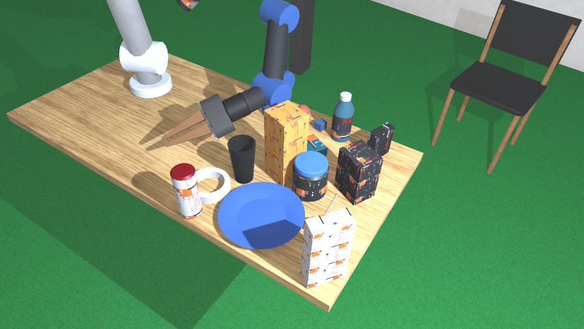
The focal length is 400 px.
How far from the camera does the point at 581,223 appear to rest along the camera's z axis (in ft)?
7.170

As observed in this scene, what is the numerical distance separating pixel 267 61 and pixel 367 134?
1.226 feet

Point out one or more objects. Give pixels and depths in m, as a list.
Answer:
- box (358,172): 0.899 m
- cup (242,158): 0.942 m
- plate (261,215): 0.932 m

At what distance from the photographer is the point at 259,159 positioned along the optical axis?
3.543 ft

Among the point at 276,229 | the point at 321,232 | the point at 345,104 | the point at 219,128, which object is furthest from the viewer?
the point at 345,104

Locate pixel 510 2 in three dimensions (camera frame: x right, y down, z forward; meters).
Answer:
(1.237, -0.919, 2.269)

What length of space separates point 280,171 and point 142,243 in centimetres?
131.0

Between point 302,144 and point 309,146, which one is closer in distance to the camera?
point 302,144

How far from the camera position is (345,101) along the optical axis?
1.064 metres

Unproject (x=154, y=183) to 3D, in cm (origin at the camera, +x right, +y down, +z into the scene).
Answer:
(-34.4, 4.8, 100.2)

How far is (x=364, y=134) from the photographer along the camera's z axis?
3.848ft

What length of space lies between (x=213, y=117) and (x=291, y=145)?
0.693 feet

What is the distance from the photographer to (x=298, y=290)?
813mm

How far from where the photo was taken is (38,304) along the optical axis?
1.751 m

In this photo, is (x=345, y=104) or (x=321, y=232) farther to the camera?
(x=345, y=104)

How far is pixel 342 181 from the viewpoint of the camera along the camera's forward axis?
973mm

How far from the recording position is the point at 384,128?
1050mm

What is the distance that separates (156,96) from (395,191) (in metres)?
0.793
